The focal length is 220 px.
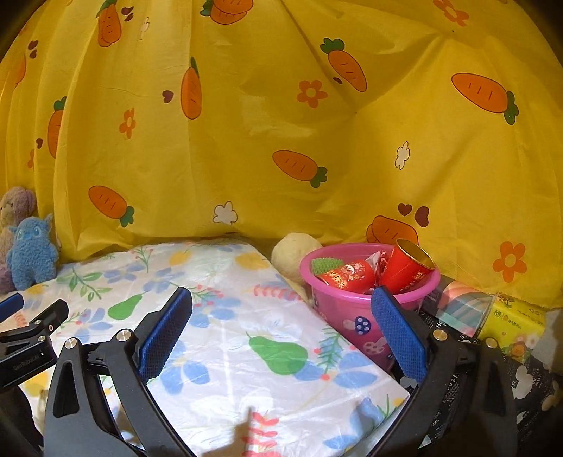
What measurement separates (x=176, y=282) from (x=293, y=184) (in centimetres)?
42.0

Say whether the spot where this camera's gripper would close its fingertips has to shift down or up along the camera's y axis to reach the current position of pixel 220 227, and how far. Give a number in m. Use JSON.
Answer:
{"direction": "up", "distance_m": 0.043}

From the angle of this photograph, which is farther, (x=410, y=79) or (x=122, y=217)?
(x=122, y=217)

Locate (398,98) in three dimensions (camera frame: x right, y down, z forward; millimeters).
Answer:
(297, -331, 411)

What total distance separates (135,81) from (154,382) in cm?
63.2

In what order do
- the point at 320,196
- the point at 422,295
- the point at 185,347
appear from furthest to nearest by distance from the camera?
the point at 320,196
the point at 185,347
the point at 422,295

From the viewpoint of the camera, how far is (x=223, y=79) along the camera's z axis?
481 millimetres

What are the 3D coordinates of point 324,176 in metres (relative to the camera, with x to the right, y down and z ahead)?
(0.134, -0.161, 0.632)

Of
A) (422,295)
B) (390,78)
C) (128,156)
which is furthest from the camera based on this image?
(128,156)

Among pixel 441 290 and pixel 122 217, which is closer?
pixel 441 290

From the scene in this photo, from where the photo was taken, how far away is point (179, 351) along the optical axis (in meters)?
0.24

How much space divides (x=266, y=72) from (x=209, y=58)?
0.16 meters

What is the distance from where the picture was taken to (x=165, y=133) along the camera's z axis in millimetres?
406

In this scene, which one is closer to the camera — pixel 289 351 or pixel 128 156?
pixel 289 351

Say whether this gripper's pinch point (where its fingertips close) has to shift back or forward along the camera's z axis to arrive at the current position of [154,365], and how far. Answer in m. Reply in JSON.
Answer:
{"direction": "back", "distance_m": 0.067}

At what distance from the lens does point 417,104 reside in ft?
1.21

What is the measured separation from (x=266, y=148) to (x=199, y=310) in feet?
1.49

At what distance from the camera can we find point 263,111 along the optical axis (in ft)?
1.78

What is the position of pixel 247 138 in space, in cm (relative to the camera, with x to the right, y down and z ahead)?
(-8.9, -25.4, 56.2)

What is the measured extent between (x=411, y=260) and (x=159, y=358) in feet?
1.06

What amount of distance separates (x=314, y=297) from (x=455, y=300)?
289 millimetres

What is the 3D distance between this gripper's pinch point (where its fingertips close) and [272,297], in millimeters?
258

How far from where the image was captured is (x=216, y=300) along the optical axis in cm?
36.0

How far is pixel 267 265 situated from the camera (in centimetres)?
48.4

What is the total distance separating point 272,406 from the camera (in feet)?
0.56

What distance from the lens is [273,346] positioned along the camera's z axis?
0.26 metres

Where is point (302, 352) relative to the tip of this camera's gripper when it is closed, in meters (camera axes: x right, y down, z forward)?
(0.029, 0.123, 0.123)
